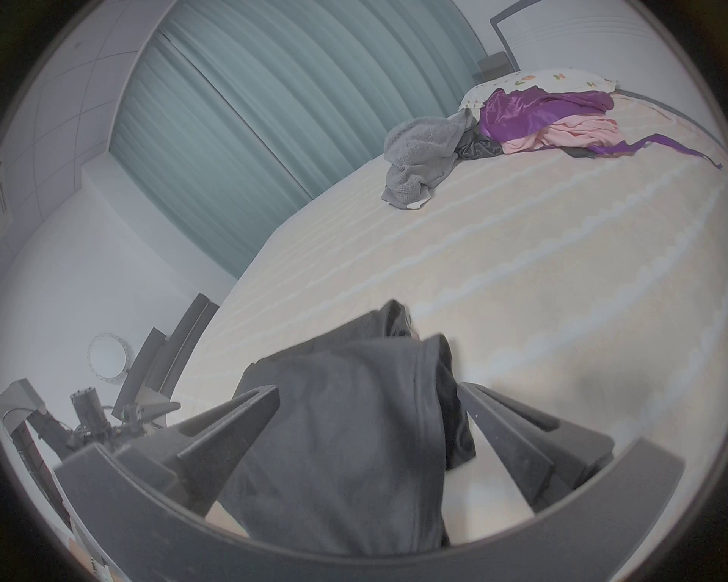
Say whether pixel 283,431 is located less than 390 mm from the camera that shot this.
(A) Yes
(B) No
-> A
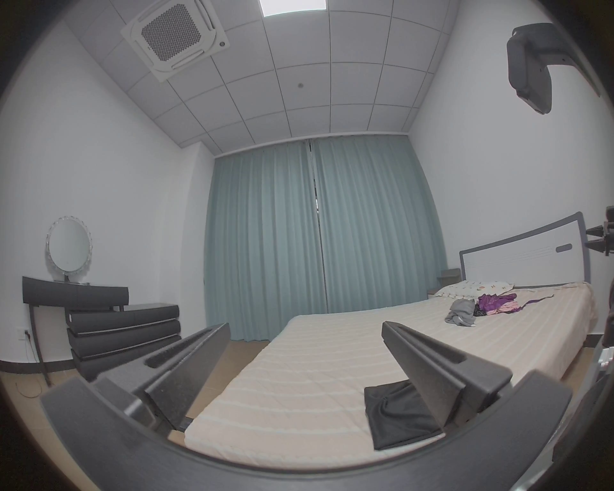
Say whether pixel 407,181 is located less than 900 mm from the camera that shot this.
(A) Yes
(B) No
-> B
